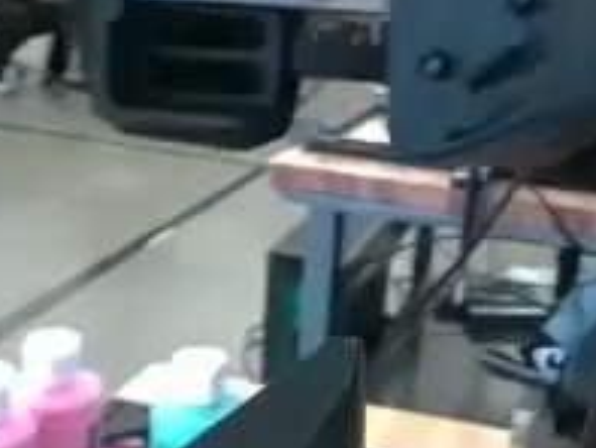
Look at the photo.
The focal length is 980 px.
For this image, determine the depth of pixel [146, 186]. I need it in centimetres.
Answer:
483.7 cm.
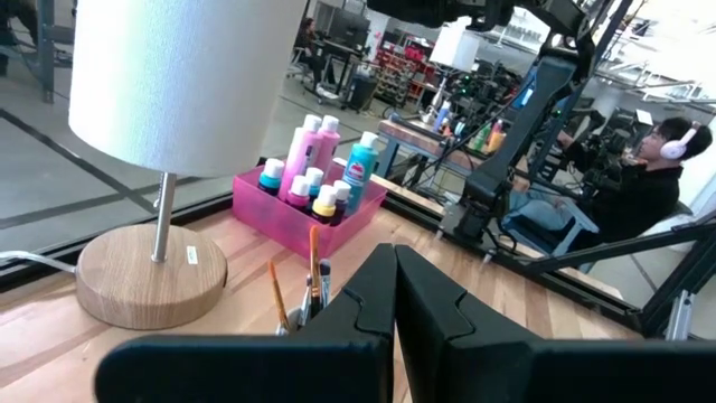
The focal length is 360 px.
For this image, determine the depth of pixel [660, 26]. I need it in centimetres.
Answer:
383.8 cm.
